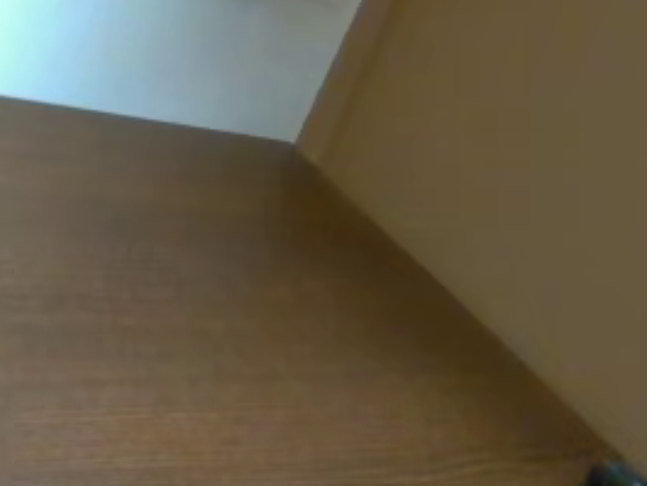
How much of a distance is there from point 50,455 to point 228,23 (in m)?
0.473

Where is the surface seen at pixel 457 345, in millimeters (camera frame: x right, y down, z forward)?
(91, 72, 596)

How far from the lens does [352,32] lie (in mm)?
786

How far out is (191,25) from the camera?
26.75 inches

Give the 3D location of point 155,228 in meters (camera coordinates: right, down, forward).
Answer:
(-0.118, -0.010, 0.542)

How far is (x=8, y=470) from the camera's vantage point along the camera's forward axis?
308 mm

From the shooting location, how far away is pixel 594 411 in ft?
1.928

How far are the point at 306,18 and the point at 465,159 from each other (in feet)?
0.666

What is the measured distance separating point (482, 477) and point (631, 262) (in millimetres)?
198

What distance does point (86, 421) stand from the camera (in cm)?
35.4

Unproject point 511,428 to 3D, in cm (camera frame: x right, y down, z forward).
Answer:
(11.3, 11.5, 53.2)

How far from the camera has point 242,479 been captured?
37.2 cm

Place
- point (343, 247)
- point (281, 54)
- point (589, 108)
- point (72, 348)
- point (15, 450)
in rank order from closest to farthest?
1. point (15, 450)
2. point (72, 348)
3. point (589, 108)
4. point (343, 247)
5. point (281, 54)

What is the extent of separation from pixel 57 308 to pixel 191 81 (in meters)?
0.354

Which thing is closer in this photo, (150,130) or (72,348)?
(72,348)

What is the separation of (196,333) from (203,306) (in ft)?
0.101

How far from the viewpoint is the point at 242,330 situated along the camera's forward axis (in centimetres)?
48.0

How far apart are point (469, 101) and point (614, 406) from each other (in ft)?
0.843

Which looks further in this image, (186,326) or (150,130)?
(150,130)

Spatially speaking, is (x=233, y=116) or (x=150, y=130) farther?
(x=233, y=116)

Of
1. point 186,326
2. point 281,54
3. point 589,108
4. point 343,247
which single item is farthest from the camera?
point 281,54

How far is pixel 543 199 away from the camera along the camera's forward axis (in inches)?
24.66

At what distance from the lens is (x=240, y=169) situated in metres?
0.703
